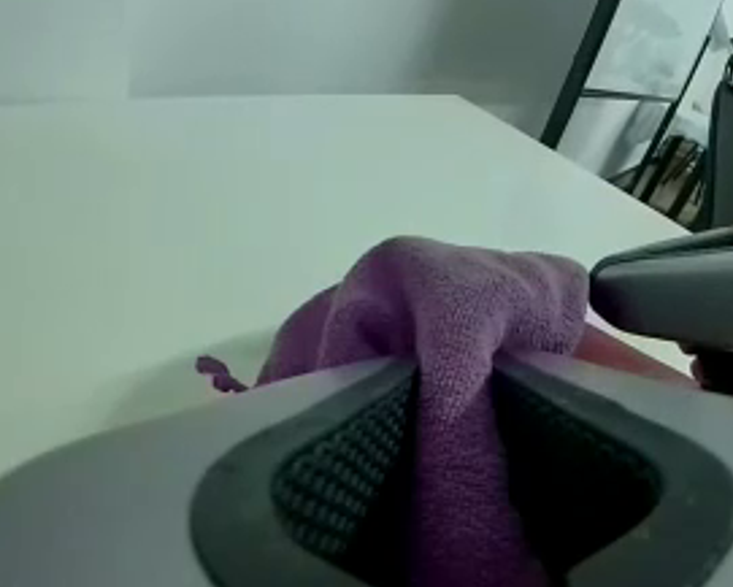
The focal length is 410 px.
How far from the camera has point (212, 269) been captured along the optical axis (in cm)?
23.9

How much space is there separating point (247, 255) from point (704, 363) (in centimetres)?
24.1

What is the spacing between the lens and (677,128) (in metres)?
1.635

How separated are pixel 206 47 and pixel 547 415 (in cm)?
60.3

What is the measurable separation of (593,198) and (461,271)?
0.429 meters

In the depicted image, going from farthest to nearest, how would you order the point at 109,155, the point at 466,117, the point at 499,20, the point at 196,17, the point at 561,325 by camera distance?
the point at 499,20 → the point at 466,117 → the point at 196,17 → the point at 109,155 → the point at 561,325

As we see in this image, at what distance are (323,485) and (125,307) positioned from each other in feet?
0.555

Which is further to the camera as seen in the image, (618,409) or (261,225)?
(261,225)

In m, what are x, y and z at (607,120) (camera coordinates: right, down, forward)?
(1.225, -0.828, 1.709)

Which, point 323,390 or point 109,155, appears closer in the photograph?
point 323,390

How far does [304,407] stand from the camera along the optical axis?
0.294 ft

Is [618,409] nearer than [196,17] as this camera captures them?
Yes

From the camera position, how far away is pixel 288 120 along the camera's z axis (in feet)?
1.312

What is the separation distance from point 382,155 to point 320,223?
0.139 metres

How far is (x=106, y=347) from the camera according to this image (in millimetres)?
188

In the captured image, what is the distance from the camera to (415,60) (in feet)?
2.373

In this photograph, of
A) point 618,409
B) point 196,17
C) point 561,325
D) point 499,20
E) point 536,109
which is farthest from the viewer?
point 536,109

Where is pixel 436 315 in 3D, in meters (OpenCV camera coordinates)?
(0.018, 0.006, 0.106)

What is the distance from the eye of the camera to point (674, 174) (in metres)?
2.374

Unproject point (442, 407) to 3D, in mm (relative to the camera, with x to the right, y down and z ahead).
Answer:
(18, 28, 102)

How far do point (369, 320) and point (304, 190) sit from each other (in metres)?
0.219

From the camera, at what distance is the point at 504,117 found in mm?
1065

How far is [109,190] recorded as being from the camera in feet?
0.843
